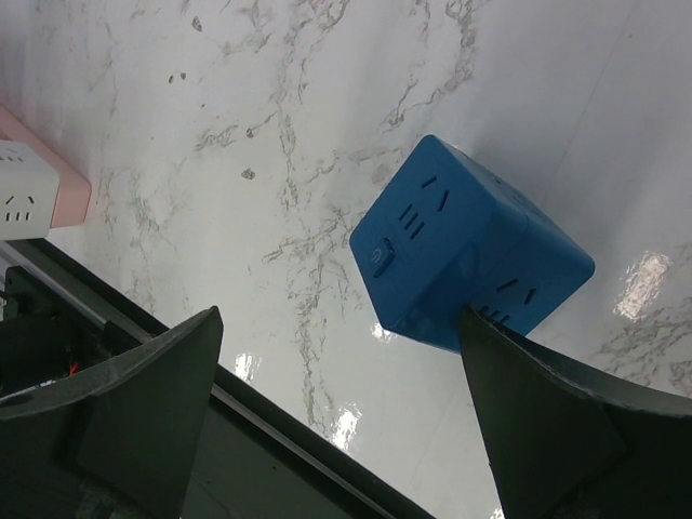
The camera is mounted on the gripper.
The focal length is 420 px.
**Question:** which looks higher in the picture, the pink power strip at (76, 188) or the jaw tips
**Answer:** the pink power strip at (76, 188)

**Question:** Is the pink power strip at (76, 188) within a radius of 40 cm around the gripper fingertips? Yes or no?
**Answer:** yes

